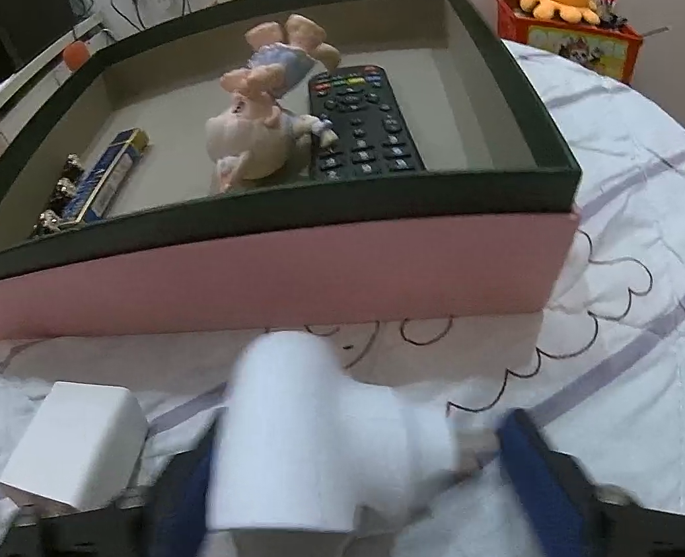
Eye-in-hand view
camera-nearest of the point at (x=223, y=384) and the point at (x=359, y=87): point at (x=223, y=384)
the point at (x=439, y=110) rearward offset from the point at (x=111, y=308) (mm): 65
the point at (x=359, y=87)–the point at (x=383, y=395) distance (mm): 166
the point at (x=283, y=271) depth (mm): 118
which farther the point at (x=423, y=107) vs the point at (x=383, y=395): point at (x=423, y=107)
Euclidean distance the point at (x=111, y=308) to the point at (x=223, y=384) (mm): 53
